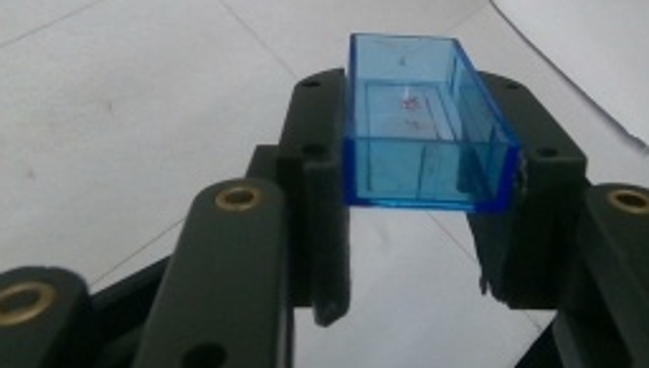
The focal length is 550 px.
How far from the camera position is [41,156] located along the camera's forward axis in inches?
7.33

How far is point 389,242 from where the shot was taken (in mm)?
189

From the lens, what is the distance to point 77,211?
18.0cm

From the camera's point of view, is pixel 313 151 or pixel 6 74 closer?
pixel 313 151

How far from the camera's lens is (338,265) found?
8.7 cm

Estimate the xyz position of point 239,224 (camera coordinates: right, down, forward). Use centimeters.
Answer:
(-1.1, 0.5, 7.4)

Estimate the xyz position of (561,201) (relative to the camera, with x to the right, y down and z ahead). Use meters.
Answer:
(0.037, 0.003, 0.083)

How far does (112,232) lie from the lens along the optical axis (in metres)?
0.179

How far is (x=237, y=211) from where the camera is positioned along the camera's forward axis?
0.077 metres

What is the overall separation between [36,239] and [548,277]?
0.151 metres

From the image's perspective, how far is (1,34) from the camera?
204mm

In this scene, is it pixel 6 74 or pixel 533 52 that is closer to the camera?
pixel 6 74

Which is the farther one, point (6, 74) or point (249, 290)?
point (6, 74)

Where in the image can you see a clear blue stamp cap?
(427, 128)

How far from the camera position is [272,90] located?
20.9 centimetres

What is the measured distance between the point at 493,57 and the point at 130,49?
0.146 metres

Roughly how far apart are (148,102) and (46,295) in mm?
144

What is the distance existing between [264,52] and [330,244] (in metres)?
0.146
